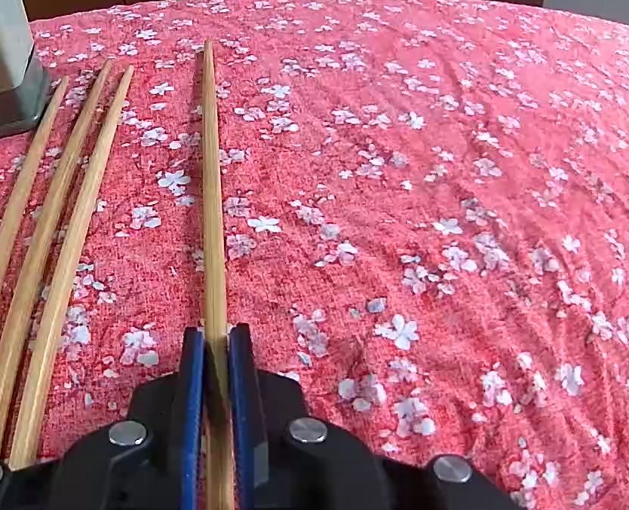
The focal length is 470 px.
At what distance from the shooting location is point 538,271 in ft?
0.522

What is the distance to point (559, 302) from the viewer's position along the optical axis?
15.1 centimetres

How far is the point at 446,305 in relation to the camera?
0.480ft

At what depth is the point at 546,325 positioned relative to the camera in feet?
0.476

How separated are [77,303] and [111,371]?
27mm

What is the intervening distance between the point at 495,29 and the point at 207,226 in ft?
0.878

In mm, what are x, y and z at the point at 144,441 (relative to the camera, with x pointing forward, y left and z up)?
(74, 29, -34)

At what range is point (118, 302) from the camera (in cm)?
13.4

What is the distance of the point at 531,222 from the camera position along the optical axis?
6.84 inches

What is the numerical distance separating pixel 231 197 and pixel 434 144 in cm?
9.4

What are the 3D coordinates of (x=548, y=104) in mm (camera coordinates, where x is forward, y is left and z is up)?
(235, -139, 82)

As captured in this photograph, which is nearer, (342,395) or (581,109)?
(342,395)

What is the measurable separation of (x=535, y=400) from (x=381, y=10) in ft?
0.857

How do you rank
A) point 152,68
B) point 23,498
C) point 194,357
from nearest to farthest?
1. point 23,498
2. point 194,357
3. point 152,68

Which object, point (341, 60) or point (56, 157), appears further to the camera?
point (341, 60)

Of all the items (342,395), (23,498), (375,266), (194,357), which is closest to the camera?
(23,498)

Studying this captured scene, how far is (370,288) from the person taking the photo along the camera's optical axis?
0.148 metres

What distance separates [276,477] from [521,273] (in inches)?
4.73

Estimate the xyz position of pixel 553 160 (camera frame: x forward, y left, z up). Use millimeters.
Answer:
(204, -120, 43)

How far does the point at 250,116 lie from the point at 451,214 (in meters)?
0.095

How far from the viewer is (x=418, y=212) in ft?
0.564

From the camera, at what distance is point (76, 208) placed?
149 mm

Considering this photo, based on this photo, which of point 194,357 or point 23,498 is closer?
point 23,498
